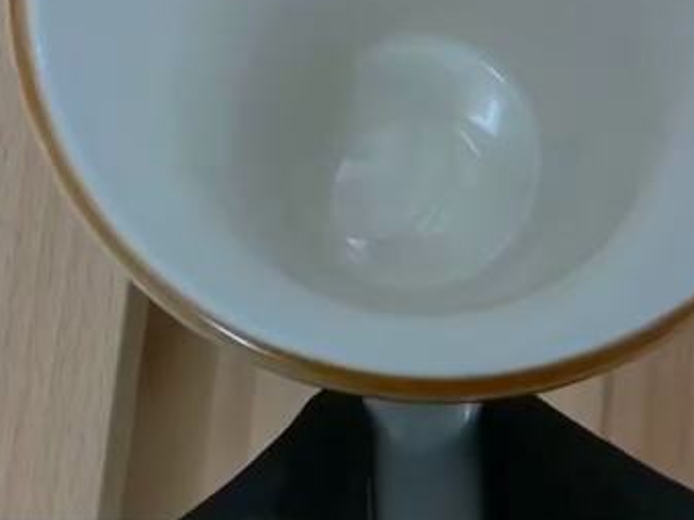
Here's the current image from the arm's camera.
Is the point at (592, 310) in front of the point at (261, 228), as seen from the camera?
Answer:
yep
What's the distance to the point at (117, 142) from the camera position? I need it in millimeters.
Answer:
approx. 86 millimeters
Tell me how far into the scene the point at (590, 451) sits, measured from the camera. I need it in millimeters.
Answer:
approx. 73 millimeters
